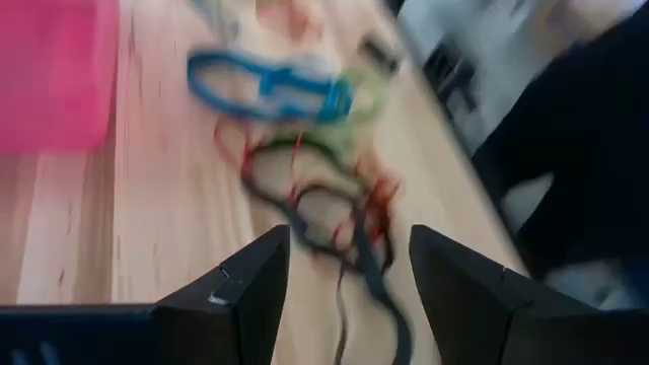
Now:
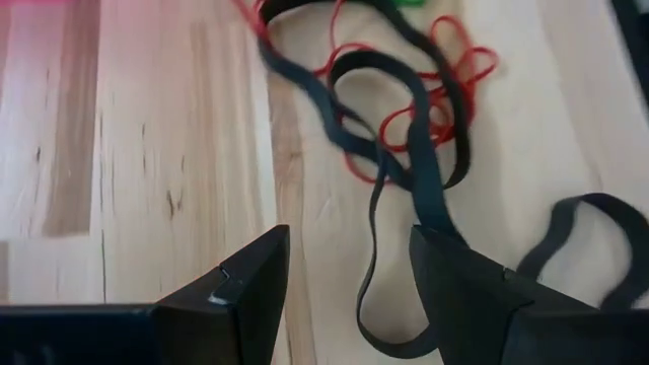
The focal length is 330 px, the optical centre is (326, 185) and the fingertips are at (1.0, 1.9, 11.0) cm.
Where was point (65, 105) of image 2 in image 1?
[85, 236]
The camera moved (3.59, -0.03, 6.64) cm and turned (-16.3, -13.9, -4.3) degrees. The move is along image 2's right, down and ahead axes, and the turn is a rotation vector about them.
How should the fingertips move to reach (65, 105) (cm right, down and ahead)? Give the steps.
Same point in image 1: (85, 236)
Lens distortion: small
Corrected for the turn = (85, 236) rotated by (16.3, 13.9, 4.3) degrees = (191, 127)
Disparity in x = 191 - 65 = 126 px
Pixels from centre = 191 - 326 = -135 px
Depth = (focal length · move right - pixels from centre · move ahead) / disparity = (330 · 3.59 - (-135) · 6.64) / 126 = (1184.7 - (-896.4)) / 126 = 2081.1 / 126 = 16.5 cm
Right of the camera ≈ -13.3 cm
Down from the camera ≈ -4.0 cm
Offset = (right, down, depth) - fingertips = (-13.3, -4.0, 16.5) - (1.0, 1.9, 11.0) = (-14.3, -5.9, 5.5) cm
Would closing now pinch that exact spot? no
